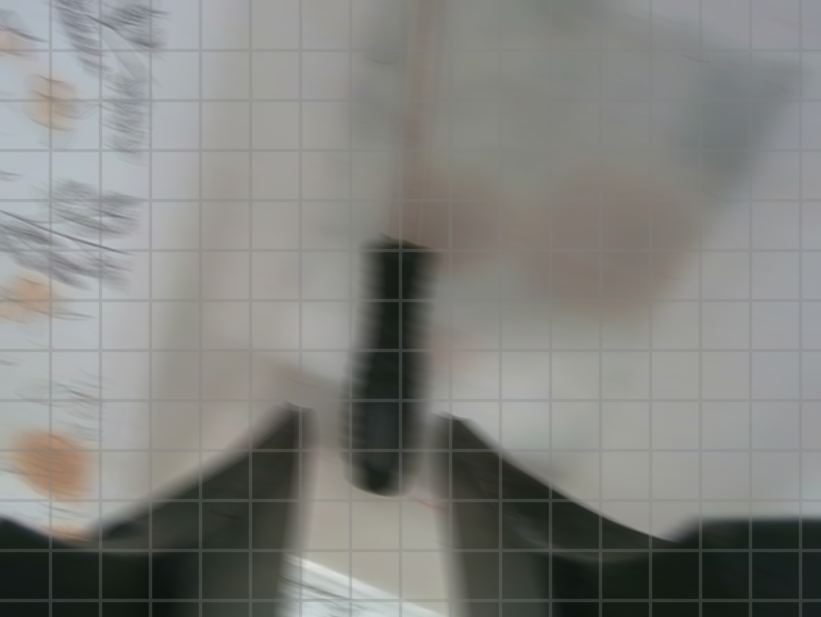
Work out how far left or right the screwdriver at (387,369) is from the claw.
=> right: 0.4 cm
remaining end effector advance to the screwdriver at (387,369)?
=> around 1.6 cm
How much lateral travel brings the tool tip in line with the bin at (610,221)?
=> right: 6.2 cm
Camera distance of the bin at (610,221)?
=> around 15.0 cm
